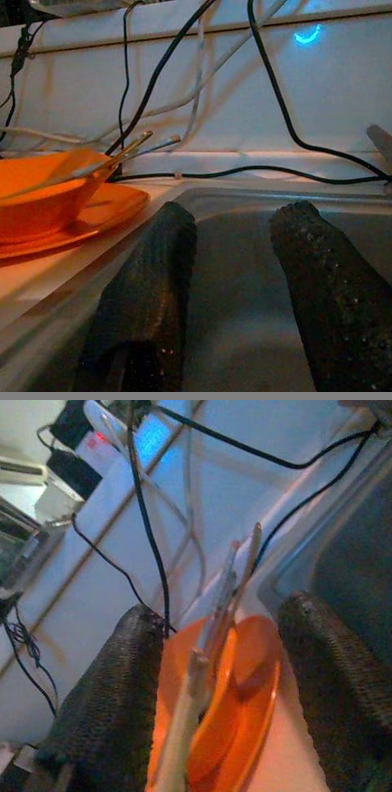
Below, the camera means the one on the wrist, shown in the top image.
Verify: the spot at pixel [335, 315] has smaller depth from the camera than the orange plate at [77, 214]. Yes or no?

Yes.

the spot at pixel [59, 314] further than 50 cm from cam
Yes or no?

No.

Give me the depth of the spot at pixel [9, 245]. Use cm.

29.9 cm.

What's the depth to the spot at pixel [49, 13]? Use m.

0.456 m.

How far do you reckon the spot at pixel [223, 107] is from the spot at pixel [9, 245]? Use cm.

29.0 cm.

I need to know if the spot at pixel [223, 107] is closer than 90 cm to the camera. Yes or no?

Yes.

